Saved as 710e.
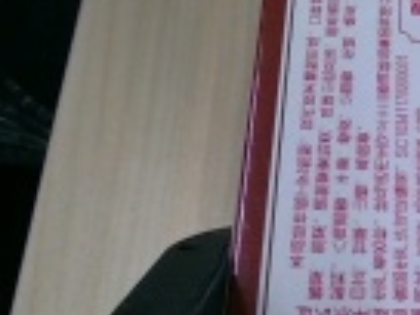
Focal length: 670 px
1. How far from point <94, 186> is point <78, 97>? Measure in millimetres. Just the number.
32
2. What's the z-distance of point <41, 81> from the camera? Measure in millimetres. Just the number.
292
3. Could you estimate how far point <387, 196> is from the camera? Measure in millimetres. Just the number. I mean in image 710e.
79
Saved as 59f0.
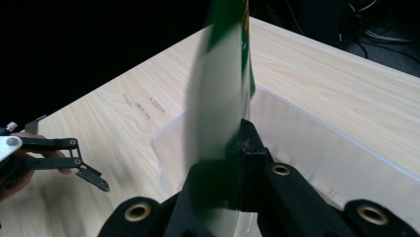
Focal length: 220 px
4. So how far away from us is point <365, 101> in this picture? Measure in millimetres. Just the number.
306
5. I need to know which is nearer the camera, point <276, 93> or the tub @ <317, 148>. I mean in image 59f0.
tub @ <317, 148>
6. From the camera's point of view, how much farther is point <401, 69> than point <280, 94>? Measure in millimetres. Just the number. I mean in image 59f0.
840
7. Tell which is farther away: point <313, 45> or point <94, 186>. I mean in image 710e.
point <94, 186>
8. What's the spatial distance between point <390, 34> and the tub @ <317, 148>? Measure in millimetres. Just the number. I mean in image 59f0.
1633
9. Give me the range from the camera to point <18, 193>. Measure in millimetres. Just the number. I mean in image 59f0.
307
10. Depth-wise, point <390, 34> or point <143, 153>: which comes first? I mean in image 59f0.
point <143, 153>
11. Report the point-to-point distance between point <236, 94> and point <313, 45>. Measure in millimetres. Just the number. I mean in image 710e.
100
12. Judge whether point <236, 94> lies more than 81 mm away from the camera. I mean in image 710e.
Yes.
